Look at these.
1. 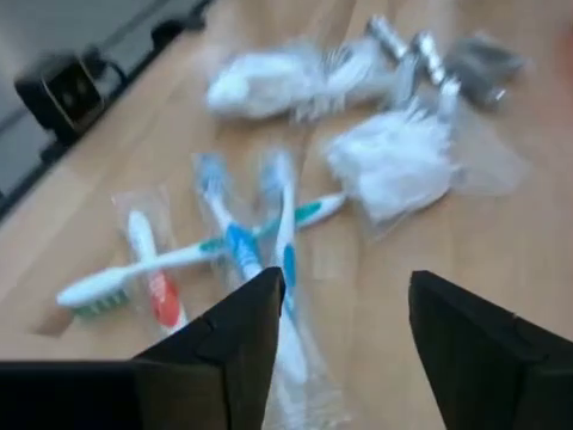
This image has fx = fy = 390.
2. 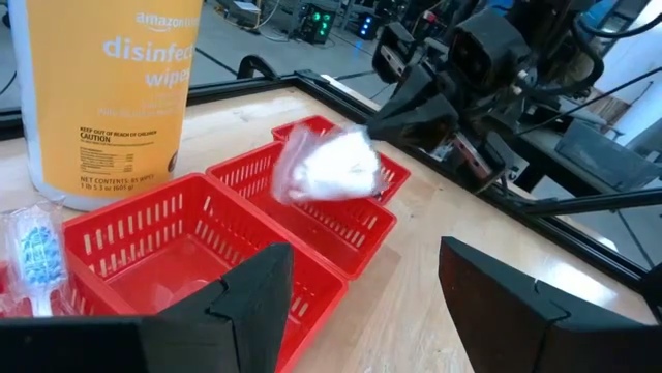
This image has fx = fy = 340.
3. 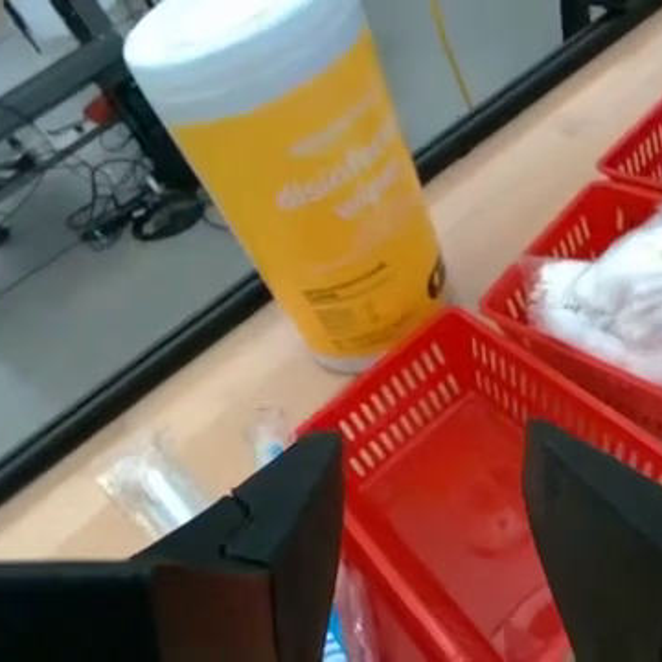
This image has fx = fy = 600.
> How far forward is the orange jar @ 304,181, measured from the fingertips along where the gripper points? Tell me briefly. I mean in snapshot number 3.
17.9 centimetres forward.
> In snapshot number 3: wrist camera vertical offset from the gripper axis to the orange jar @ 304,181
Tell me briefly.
Estimate: 3.0 centimetres up.
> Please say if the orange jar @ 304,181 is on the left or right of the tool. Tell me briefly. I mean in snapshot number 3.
Left!
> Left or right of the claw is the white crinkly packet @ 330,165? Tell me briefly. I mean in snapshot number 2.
Should be left.
